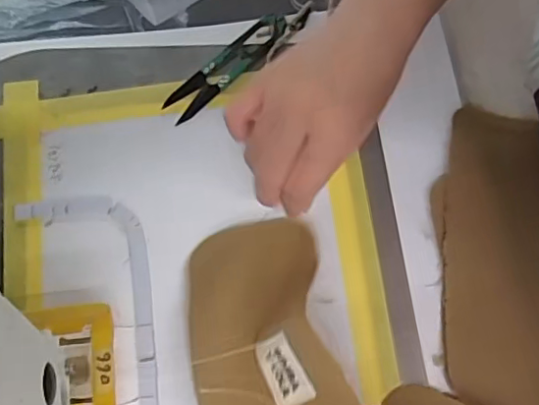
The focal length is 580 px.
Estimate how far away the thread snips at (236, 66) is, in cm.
41.0
